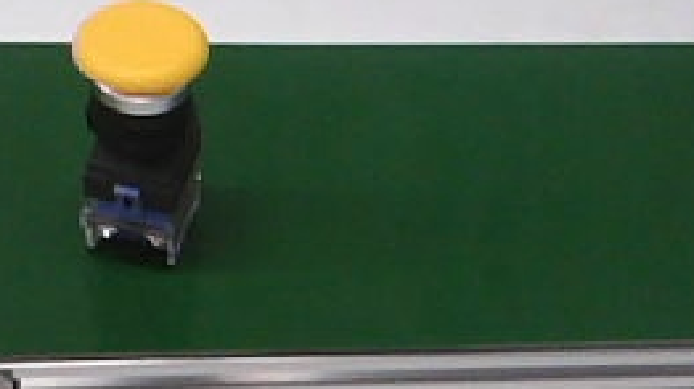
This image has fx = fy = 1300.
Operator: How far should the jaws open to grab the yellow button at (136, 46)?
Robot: 3.7cm
